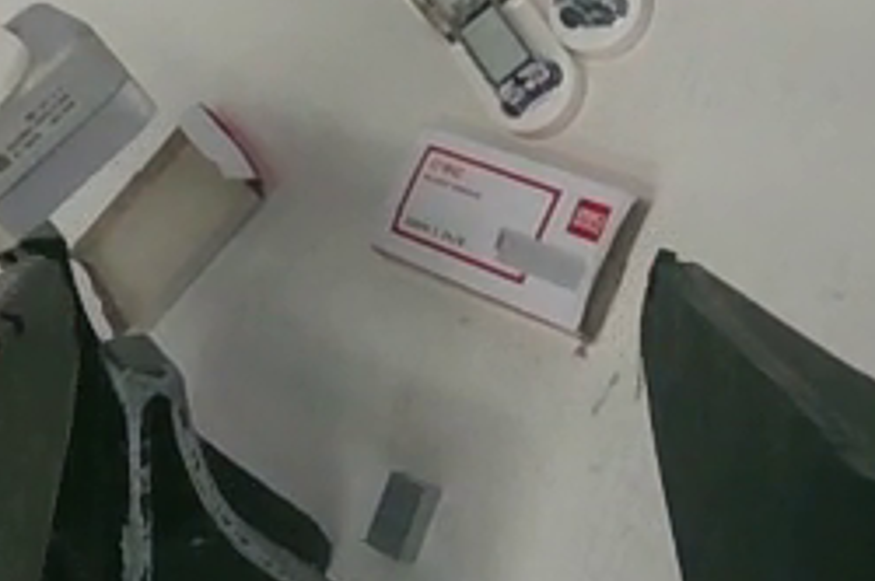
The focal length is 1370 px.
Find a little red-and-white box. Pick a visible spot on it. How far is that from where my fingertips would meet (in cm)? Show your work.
Where the fingertips would meet: pixel (359, 290), depth ~ 14.9 cm
Little red-and-white box: pixel (512, 225), depth ~ 35.5 cm
Forward = object depth - fingertip depth = 35.5 - 14.9 = 20.6 cm
Right of the fingertips ~ 3.8 cm
Down from the fingertips ~ 0.8 cm
Distance = sqrt(forward**2 + right**2 + down**2) = sqrt(20.6**2 + 3.8**2 + 0.8**2) = 21.0 cm
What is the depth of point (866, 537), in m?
0.085
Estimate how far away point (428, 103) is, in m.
0.396
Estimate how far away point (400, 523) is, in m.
0.354
